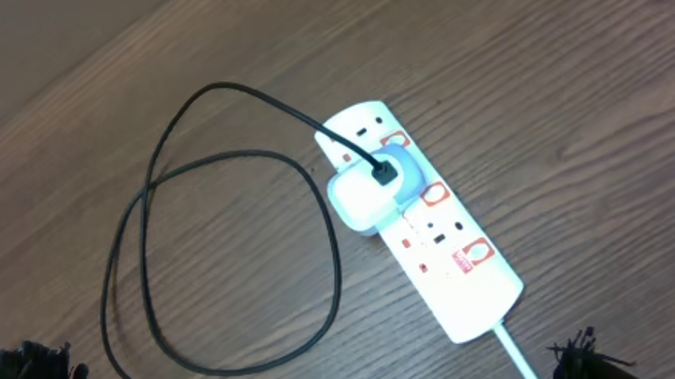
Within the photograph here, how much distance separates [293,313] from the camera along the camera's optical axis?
0.415 m

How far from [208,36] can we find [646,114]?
0.403m

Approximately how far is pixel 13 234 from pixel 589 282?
547 millimetres

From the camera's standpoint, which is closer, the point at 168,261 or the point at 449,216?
the point at 449,216

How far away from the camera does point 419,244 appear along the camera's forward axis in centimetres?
37.8

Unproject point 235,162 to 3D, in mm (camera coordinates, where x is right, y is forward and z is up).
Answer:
(-97, 469, 25)

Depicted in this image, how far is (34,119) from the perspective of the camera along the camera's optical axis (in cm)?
55.1

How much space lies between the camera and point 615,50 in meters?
0.406

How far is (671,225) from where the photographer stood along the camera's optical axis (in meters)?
0.363

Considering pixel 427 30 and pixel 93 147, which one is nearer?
pixel 427 30

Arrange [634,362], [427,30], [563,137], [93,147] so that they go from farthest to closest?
[93,147], [427,30], [563,137], [634,362]

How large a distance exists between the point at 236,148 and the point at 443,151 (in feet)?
0.626

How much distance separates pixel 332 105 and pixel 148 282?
236 mm

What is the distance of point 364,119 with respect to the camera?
0.419 meters

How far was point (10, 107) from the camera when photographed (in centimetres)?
55.9

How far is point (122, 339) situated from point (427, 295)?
281mm

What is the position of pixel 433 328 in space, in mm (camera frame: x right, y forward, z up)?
(73, 385, -106)

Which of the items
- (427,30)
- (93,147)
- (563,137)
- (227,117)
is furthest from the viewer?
(93,147)

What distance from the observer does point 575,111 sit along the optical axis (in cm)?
40.1

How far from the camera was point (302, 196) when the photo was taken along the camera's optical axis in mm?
442

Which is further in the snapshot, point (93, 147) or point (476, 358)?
point (93, 147)

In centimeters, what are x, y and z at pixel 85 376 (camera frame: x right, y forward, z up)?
(-23.2, 44.8, -17.3)

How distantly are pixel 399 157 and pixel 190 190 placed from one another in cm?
21.6
